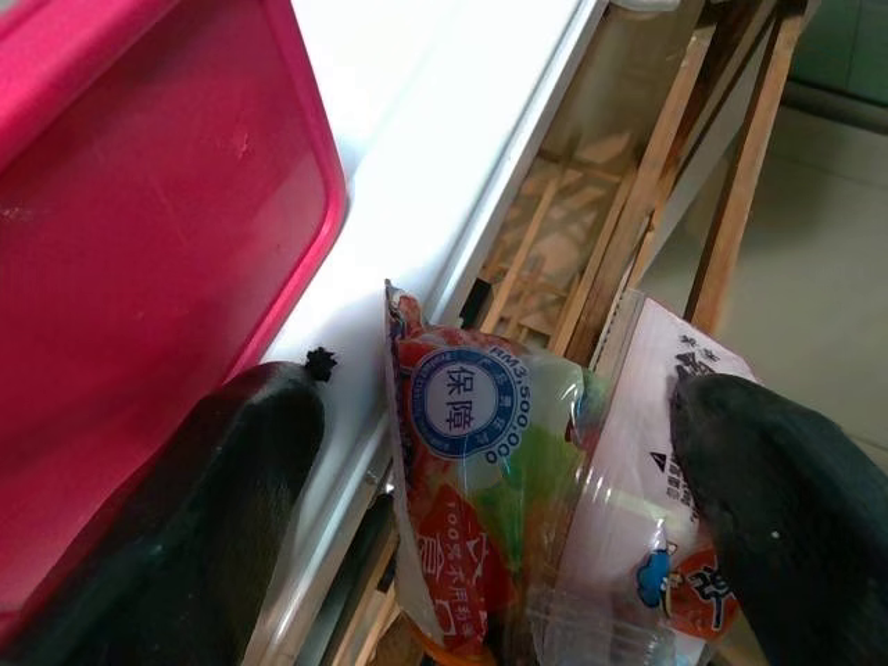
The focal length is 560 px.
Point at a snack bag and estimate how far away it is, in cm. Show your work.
Location: (497, 416)
Opposite edges: (396, 474), (582, 471)
Size in pixels = √((582 − 396)² + (474 − 471)²) = 186 px
True size ≈ 3.2 cm
Distance = focal length × true size ÷ size in pixels = 560 × 3.2 ÷ 186 = 9.6 cm
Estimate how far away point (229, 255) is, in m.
0.093
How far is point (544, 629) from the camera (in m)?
0.091
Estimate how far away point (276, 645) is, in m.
0.095
